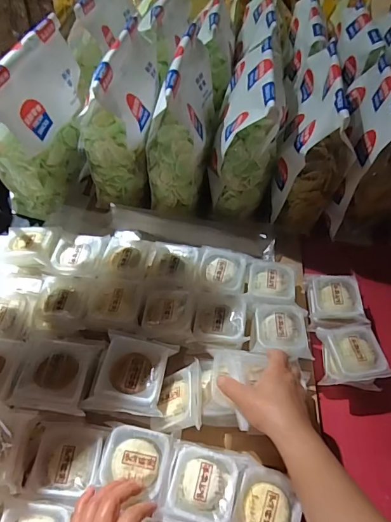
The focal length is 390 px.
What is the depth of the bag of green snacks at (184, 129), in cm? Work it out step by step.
Edges: (195, 23), (152, 209)
Physical size ≈ 37.1 cm
Apparent size = √((195 - 152)² + (209 - 23)²) = 191 px
Depth = focal length × physical size / apparent size = 390 × 37.1 / 191 = 75.8 cm
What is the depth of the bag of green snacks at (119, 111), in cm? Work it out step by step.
Edges: (133, 16), (109, 205)
Physical size ≈ 37.7 cm
Apparent size = √((133 - 109)² + (205 - 16)²) = 191 px
Depth = focal length × physical size / apparent size = 390 × 37.7 / 191 = 77.0 cm
